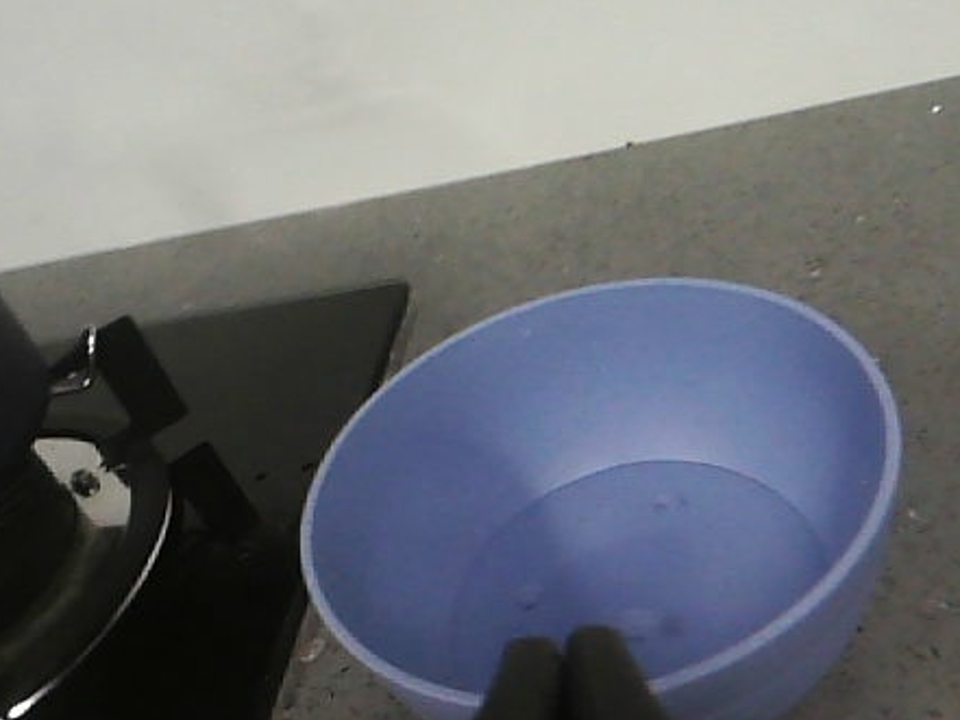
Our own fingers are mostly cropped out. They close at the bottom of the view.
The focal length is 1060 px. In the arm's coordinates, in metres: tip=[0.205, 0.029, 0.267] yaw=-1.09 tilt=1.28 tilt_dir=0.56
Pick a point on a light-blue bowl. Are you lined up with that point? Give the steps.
Light-blue bowl: at (606, 499)
Going straight down, the gripper lands: below the image
Gap right in the image ≈ -0.020 m
Gap up in the image ≈ 0.175 m
Image right, in the arm's axes = (cos(yaw), sin(yaw)) = (cos(-1.09), sin(-1.09)) = (0.462, -0.887)
Image up, in the arm's axes = (-sin(yaw), cos(yaw)) = (0.887, 0.462)
Move = gap right × image right + gap up × image up = -0.020 × (0.462, -0.887) + 0.175 × (0.887, 0.462) = (0.146, 0.099) m
Goal = tip + move = (0.205, 0.029) + (0.146, 0.099) = (0.351, 0.128) m
Distance to move = √(0.146² + 0.099²) = 0.176 m
Lined up (within 0.02 m)? 0.176 ≥ 0.02, so no
